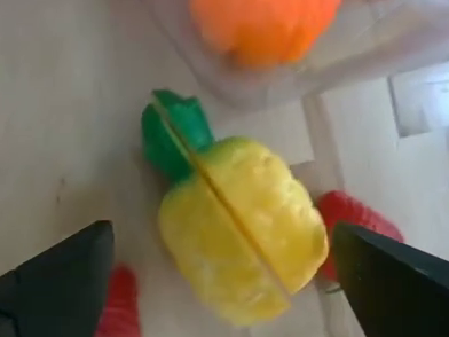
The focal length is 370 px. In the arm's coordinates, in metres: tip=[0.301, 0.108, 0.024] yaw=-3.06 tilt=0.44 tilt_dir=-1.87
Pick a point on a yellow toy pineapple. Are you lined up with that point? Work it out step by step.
Yellow toy pineapple: pixel (241, 226)
Where the gripper would land: (234, 236)
Gap right in the image: about 0.001 m
Gap up in the image: about 0.004 m
Image right, in the arm's axes = (cos(yaw), sin(yaw)) = (cos(-3.06), sin(-3.06)) = (-0.997, -0.082)
Image up, in the arm's axes = (-sin(yaw), cos(yaw)) = (0.082, -0.997)
Move = gap right * image right + gap up * image up = 0.001 * (-0.997, -0.082) + 0.004 * (0.082, -0.997) = (-0.001, -0.004) m
Goal = tip + move = (0.301, 0.108) + (-0.001, -0.004) = (0.300, 0.104) m
Length of the move = sqrt((-0.001)^2 + (-0.004)^2) = 0.004 m
Lined up (within 0.02 m)? 0.004 < 0.02, so yes
